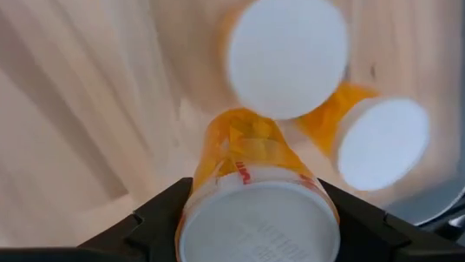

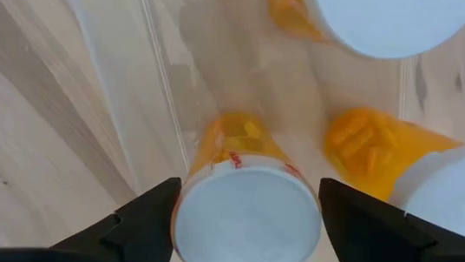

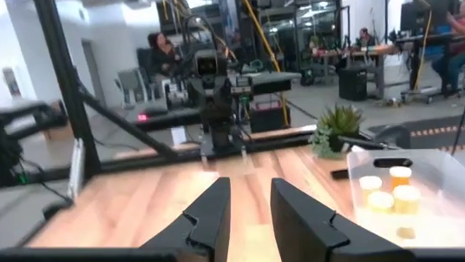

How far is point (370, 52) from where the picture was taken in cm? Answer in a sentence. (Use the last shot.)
It's roughly 428.5 cm from the lens.
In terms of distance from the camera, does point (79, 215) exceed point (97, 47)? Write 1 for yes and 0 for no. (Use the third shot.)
0
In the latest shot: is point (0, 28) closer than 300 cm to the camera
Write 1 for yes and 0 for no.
0
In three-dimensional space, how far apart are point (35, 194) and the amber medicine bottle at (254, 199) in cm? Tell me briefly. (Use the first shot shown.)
Straight line: 17.3 cm.
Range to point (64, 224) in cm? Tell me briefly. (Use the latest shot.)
Somewhere near 52.7 cm.
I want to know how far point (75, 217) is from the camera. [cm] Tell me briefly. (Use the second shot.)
Somewhere near 16.2 cm.
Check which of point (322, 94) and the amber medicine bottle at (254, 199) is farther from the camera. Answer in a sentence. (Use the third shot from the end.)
Point (322, 94), it's more distant.
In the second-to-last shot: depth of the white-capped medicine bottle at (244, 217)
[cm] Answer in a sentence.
The depth is 8.4 cm.
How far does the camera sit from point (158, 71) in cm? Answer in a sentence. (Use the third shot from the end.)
I'd estimate 16.4 cm.
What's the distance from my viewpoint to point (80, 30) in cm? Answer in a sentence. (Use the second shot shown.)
The camera is 13.0 cm from point (80, 30).
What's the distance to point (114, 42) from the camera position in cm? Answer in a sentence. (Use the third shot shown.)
Point (114, 42) sits about 467.4 cm away.
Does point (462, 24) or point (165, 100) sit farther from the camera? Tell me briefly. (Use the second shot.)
Looks like point (165, 100).
